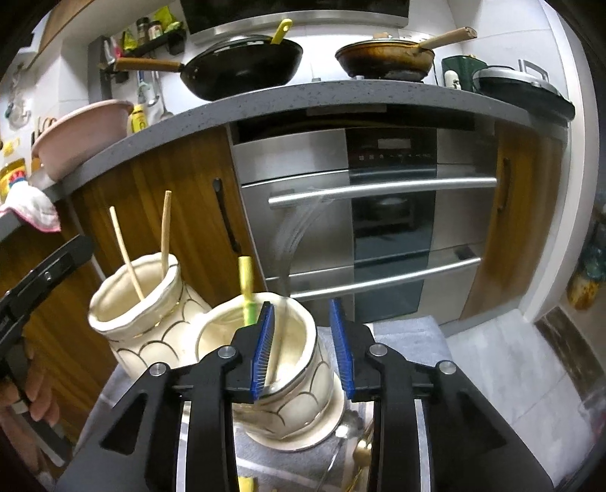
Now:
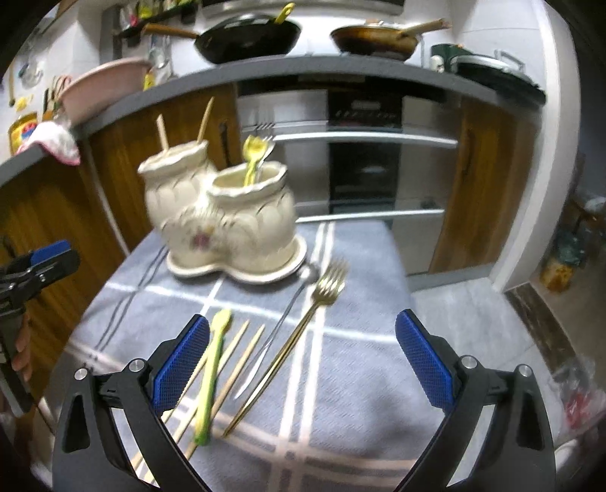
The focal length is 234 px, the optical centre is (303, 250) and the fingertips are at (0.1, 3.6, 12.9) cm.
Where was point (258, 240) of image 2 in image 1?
[283, 431]
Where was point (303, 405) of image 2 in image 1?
out of view
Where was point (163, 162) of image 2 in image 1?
[118, 324]
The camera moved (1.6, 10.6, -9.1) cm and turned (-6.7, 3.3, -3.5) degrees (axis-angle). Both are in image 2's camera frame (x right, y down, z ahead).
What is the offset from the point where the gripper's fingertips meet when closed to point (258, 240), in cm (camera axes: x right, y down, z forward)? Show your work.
In image 1: (283, 431)
Lens distortion: too large to triangulate
Estimated depth: about 21.5 cm
Right of the camera = (x - centre x) * depth / focal length = (258 - 303) * 21.5 / 234 = -4.1 cm
Down from the camera = (y - centre y) * depth / focal length = (240 - 250) * 21.5 / 234 = -0.9 cm
From the fingertips = (right, down, depth) - fingertips = (-4.1, -0.9, 21.5) - (0.1, 3.6, 12.9) = (-4.2, -4.5, 8.6) cm
Is that point where the fingertips would close? no
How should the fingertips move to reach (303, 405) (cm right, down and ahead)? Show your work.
In image 1: out of view, so can't triangulate
Estimated depth: about 15.3 cm
Right of the camera: about 0.0 cm
Down from the camera: about 12.1 cm
From the fingertips = (right, down, depth) - fingertips = (0.0, 12.1, 15.3) - (0.1, 3.6, 12.9) = (-0.1, 8.5, 2.4) cm
Is that point where the fingertips would close? no
